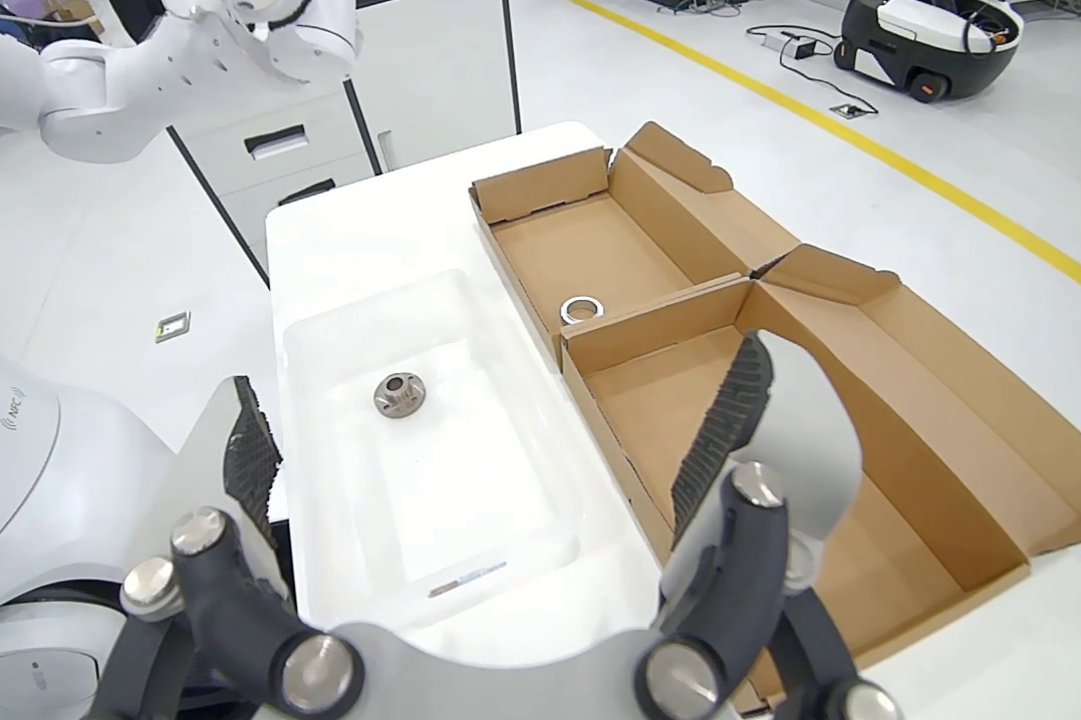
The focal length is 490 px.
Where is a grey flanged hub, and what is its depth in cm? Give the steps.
Position in the image: (397, 394)
Endpoints: (381, 414), (418, 377)
Size in pixels = √((418 - 381)² + (414 - 377)²) = 52 px
Actual size ≈ 5.4 cm
Distance from the camera = focal length · actual size / size in pixels = 490 · 5.4 / 52 = 50.9 cm
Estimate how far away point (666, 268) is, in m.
0.61
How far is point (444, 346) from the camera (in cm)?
57.2
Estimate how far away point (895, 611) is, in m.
0.34
